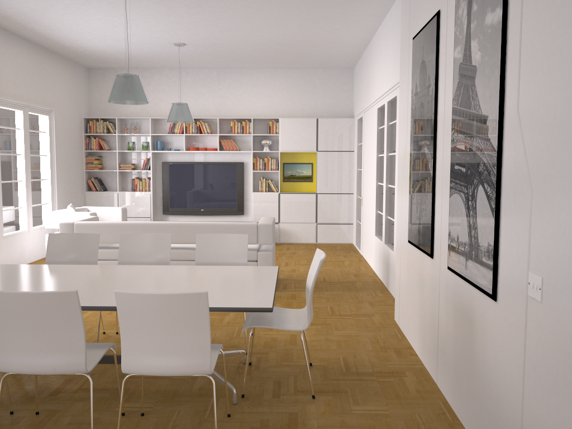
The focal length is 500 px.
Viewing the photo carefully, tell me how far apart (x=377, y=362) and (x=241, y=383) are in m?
1.12

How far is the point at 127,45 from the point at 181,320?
6751mm

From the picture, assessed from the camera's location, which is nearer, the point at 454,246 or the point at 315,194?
the point at 454,246

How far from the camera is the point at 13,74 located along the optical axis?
7.36 metres

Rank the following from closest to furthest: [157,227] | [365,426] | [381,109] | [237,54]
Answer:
[365,426] < [157,227] < [381,109] < [237,54]

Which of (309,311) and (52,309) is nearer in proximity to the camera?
(52,309)

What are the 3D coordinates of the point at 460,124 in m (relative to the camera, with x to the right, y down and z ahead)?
(1.06, -0.49, 3.01)

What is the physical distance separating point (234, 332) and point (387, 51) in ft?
13.2

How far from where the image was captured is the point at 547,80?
201 centimetres

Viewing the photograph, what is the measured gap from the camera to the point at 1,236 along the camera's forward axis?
7085mm

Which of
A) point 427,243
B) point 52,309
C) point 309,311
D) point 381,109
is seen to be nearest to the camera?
point 52,309

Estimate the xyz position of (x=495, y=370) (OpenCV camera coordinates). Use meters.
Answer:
(1.06, 0.85, 2.52)

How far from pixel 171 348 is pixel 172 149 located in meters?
7.91

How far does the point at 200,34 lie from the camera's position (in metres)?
7.42

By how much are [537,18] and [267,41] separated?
6.11 meters

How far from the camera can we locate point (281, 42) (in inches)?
310

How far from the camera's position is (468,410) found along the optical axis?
9.51 ft

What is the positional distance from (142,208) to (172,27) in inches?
159

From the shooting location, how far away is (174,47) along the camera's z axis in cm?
824

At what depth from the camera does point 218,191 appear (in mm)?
10036

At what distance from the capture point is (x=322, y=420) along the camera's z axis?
3036 mm

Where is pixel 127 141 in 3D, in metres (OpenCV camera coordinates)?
(-3.22, -1.28, 10.07)
